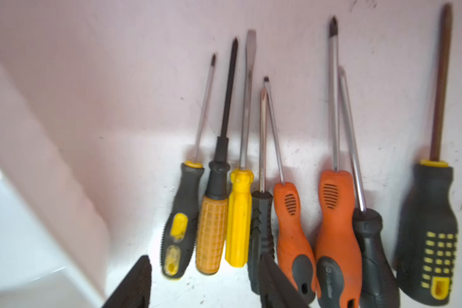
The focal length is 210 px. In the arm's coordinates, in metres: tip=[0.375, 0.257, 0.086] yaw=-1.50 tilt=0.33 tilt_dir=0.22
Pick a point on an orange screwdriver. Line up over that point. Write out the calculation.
Orange screwdriver: pixel (295, 254)
Where the gripper would land: (214, 214)
Gap right in the image ≈ 0.056 m
Gap up in the image ≈ -0.025 m
Image right, in the arm's axes = (cos(yaw), sin(yaw)) = (cos(-1.50), sin(-1.50)) = (0.071, -0.997)
Image up, in the arm's axes = (-sin(yaw), cos(yaw)) = (0.997, 0.071)
Move = gap right · image right + gap up · image up = 0.056 · (0.071, -0.997) + (-0.025) · (0.997, 0.071) = (-0.021, -0.058) m
Target = tip + move = (0.375, 0.257) + (-0.021, -0.058) = (0.354, 0.199) m
Length of the move = √((-0.021)² + (-0.058)²) = 0.062 m
Lined up before moving (within 0.02 m)? 0.062 ≥ 0.02, so no
